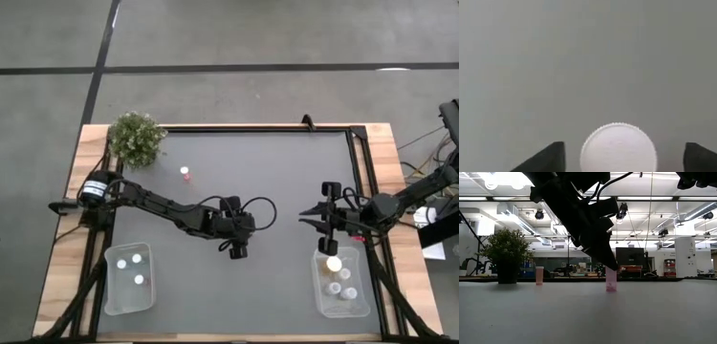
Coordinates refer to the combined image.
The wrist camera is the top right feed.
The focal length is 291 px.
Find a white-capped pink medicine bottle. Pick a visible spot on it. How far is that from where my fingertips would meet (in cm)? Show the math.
Where the fingertips would meet: pixel (625, 154), depth ≈ 11.0 cm
White-capped pink medicine bottle: pixel (618, 161), depth ≈ 9.7 cm
Forward = object depth − fingertip depth = 9.7 − 11.0 = -1.3 cm
Right of the fingertips ≈ -0.3 cm
Down from the fingertips ≈ 0.0 cm
Distance = √(forward² + right² + down²) = √((-1.3)² + (-0.3)² + 0.0²) = 1.3 cm
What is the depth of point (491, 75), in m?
0.193
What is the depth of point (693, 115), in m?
0.160
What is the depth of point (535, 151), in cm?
17.1
